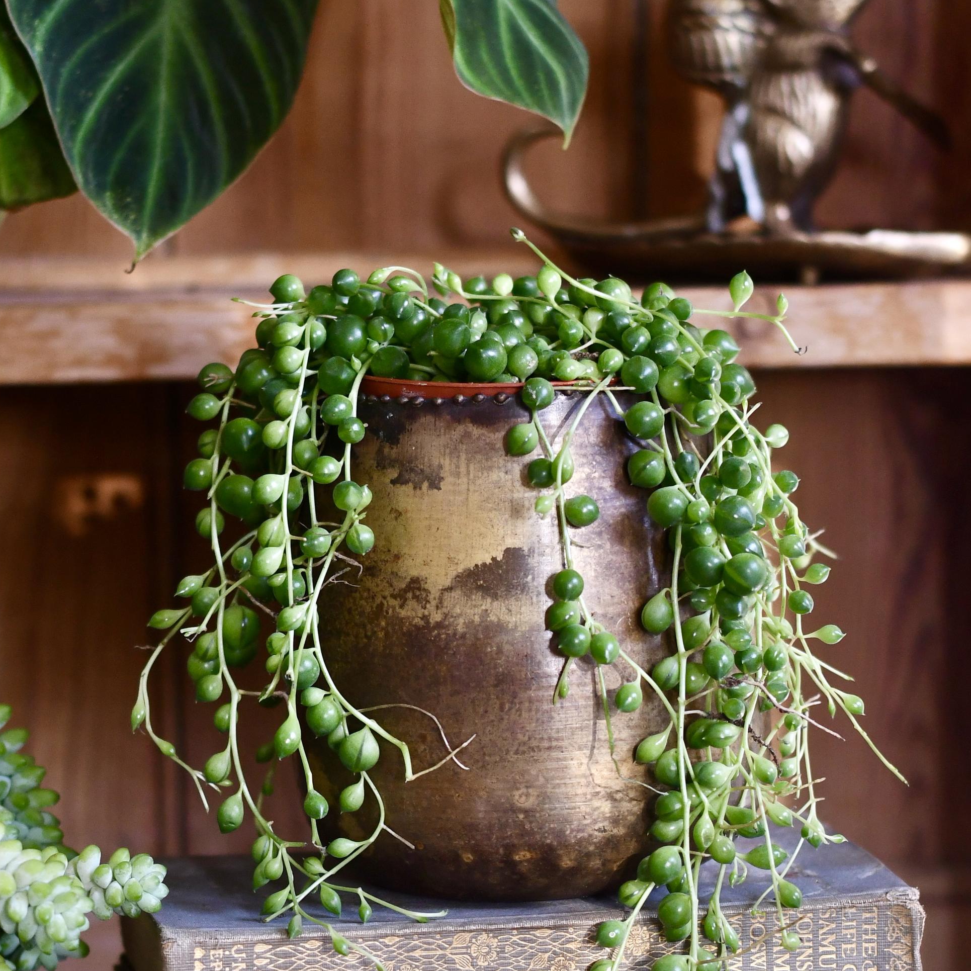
Determine whether the tarnished metal pot at pixel [490, 650] is narrower than 0.2 m. (Y/N)
Y
Where along the depth axis is the tarnished metal pot at pixel [490, 650], counting from the camera (meters)? Tell me briefly.
Roughly 0.649 m from the viewpoint.
The tarnished metal pot at pixel [490, 650] — how long is it (meters)? Tell me briefly.
Roughly 0.133 m at its longest.
Estimate the camera's range to the gray cloth book cover at pixel [498, 958]. Report lengths in meters. Tell me briefly.
Depth: 0.655 m.
